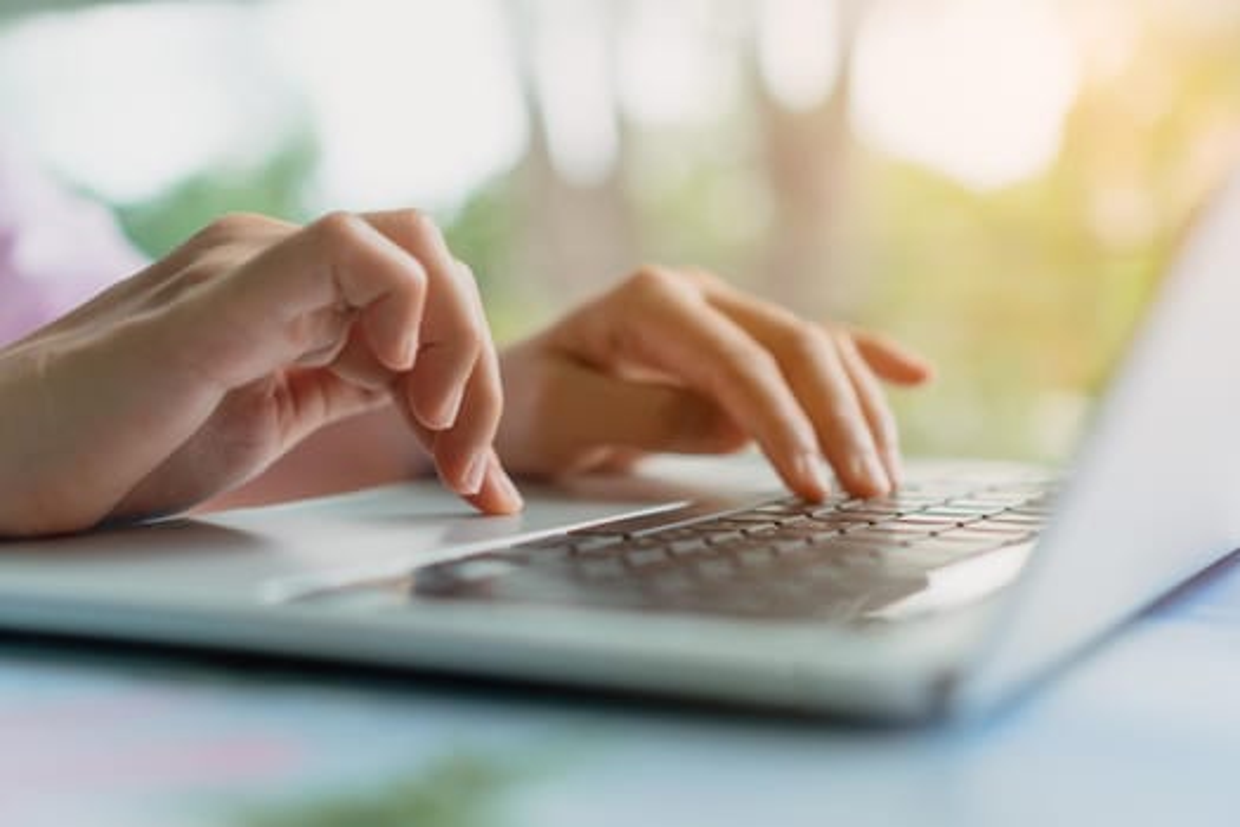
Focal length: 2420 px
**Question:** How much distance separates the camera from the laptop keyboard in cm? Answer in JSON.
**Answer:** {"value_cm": 68.8}

